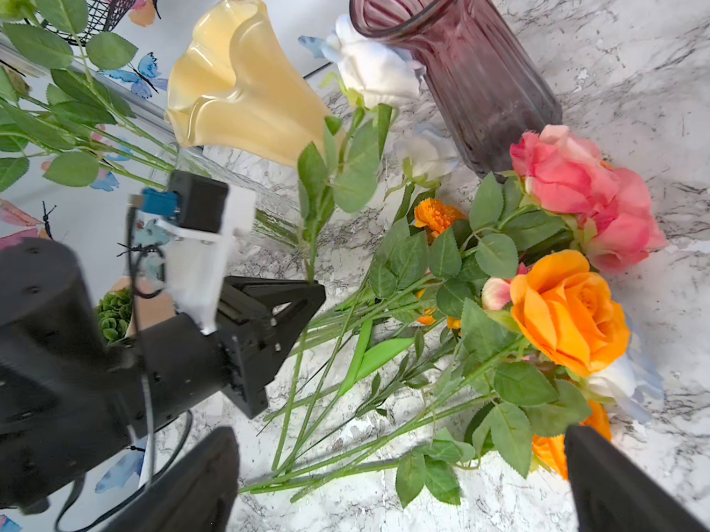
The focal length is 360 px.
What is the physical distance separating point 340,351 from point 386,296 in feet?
0.372

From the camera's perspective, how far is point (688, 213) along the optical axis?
25.8 cm

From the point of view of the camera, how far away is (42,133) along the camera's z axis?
38.6 cm

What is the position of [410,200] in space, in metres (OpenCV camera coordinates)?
(0.064, -0.068, 0.392)

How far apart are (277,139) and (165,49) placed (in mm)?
464

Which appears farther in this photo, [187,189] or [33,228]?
[33,228]

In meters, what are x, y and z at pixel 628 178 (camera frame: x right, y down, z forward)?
(0.206, -0.061, 0.248)

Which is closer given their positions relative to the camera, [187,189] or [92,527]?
[187,189]

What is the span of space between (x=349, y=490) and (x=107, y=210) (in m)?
0.681

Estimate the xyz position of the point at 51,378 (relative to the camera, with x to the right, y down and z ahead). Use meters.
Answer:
(-0.117, 0.040, 0.157)

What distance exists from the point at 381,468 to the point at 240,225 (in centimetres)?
28.3

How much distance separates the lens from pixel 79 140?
0.406 meters

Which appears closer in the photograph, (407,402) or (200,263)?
(200,263)

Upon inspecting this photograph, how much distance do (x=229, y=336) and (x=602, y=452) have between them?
19.4cm

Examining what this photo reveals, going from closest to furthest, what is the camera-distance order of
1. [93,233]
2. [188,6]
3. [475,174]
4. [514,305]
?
1. [514,305]
2. [475,174]
3. [188,6]
4. [93,233]

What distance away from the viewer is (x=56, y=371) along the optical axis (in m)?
0.157

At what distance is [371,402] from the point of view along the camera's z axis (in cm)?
39.3

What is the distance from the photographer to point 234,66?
11.84 inches

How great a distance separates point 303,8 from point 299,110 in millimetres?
303

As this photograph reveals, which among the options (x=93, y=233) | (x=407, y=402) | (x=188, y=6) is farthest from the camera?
(x=93, y=233)

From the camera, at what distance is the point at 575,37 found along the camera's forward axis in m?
0.345

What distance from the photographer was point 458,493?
12.87 inches

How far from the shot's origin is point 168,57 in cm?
68.4
